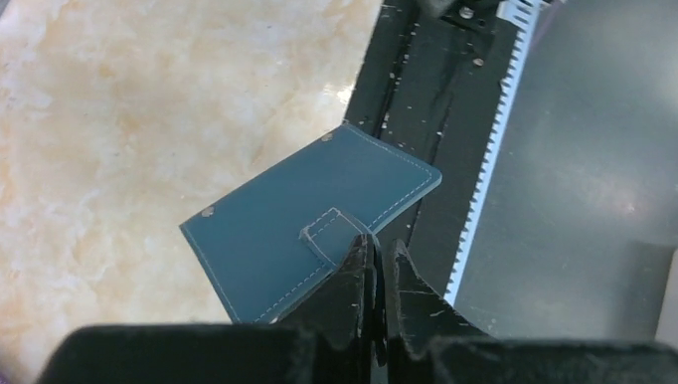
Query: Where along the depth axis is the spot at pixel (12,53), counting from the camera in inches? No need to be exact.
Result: 15 inches
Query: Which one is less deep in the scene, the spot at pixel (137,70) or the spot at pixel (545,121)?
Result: The spot at pixel (137,70)
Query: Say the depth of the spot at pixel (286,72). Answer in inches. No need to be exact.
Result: 16 inches
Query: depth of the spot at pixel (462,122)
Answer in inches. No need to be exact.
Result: 17 inches
